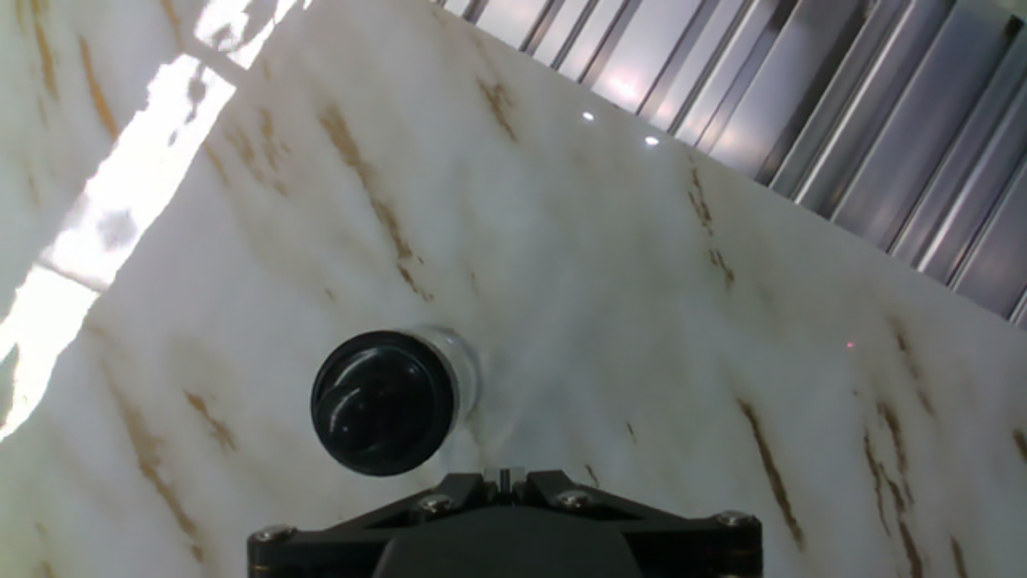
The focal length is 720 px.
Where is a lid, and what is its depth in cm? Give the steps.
Pixel: (382, 384)
Edge pixels: (382, 331), (382, 476)
Size in pixels = 476 - 331 = 145 px
Real size ≈ 6.3 cm
Depth = focal length · real size / size in pixels = 720 · 6.3 / 145 = 31.3 cm
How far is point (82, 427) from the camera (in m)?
0.437
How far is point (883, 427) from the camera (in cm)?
42.0
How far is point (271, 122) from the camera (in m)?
0.440
